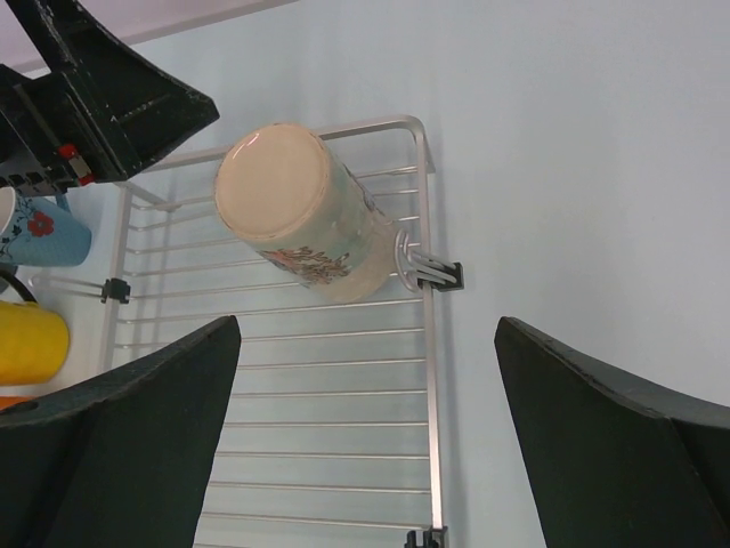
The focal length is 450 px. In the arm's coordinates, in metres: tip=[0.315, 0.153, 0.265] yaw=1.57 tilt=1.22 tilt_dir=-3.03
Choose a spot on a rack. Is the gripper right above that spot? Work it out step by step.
Rack: pixel (327, 457)
Where the gripper would land: (456, 382)
Error right in the image ≈ -0.115 m
Error up in the image ≈ -0.059 m
Image right, in the arm's axes = (cos(yaw), sin(yaw)) = (cos(1.57), sin(1.57)) = (0.001, 1.000)
Image up, in the arm's axes = (-sin(yaw), cos(yaw)) = (-1.000, 0.001)
Move = error right × image right + error up × image up = -0.115 × (0.001, 1.000) + (-0.059) × (-1.000, 0.001) = (0.059, -0.115) m
Goal = tip + move = (0.315, 0.153) + (0.059, -0.115) = (0.374, 0.038) m
Distance to move = √(0.059² + (-0.115)²) = 0.129 m
Lined up (within 0.02 m)? 0.129 ≥ 0.02, so no
